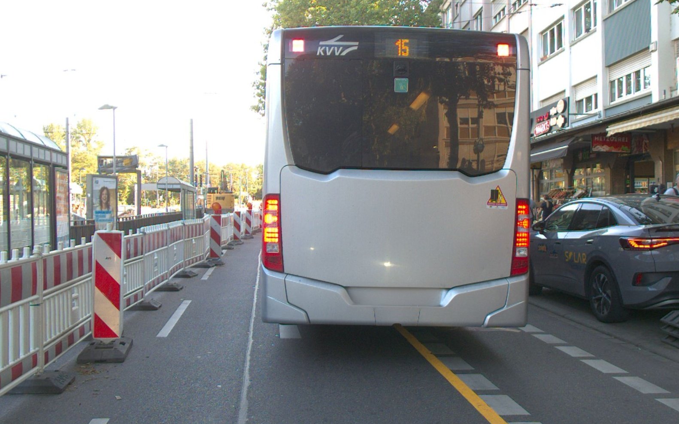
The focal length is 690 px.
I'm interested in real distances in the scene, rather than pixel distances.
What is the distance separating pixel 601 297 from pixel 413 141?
172 inches

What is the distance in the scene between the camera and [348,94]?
20.4 feet

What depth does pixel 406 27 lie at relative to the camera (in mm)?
6304

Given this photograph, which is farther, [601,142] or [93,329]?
[601,142]

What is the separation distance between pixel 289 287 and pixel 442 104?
2.09 meters

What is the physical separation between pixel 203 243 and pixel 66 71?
10113mm

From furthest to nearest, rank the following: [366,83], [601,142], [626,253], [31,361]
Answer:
1. [601,142]
2. [626,253]
3. [366,83]
4. [31,361]

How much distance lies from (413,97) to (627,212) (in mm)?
4236

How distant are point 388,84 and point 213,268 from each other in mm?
11303

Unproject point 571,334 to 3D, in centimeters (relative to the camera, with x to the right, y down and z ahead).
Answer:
(282, 142, 847)

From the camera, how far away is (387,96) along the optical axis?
20.5 feet

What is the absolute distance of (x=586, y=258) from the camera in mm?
9594

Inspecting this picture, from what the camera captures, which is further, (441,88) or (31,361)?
(441,88)

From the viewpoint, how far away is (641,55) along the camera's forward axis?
20798 mm

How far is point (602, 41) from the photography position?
22909 mm

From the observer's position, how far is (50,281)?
619 cm

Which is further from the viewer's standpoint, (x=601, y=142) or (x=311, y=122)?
(x=601, y=142)

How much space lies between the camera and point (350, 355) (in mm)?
6214

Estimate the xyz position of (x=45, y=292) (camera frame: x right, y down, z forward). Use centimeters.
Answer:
(-241, 63, 568)

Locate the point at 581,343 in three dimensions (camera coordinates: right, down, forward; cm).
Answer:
(273, 141, 784)

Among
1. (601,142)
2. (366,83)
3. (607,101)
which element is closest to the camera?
(366,83)

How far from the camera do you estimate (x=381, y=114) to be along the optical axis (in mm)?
6259

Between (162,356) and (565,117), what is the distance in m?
18.2
